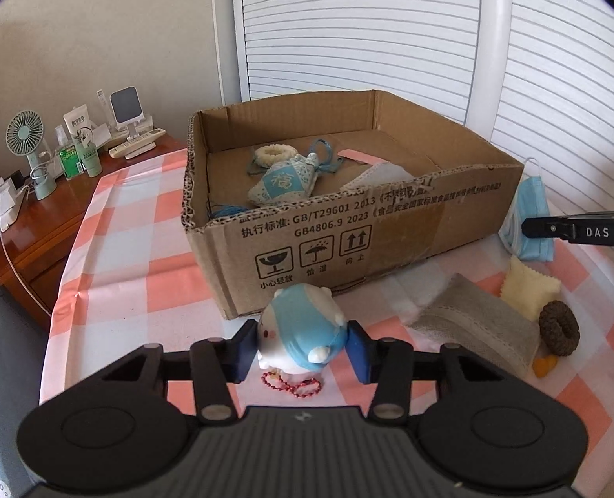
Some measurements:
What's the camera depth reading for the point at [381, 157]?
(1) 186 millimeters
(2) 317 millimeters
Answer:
2
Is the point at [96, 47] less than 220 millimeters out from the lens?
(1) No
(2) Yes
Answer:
1
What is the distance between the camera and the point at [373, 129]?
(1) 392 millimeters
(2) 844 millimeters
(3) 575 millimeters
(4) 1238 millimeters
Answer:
1
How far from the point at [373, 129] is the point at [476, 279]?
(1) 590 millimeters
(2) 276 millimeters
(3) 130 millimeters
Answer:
2
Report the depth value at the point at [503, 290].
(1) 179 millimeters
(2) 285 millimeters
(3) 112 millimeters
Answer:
1
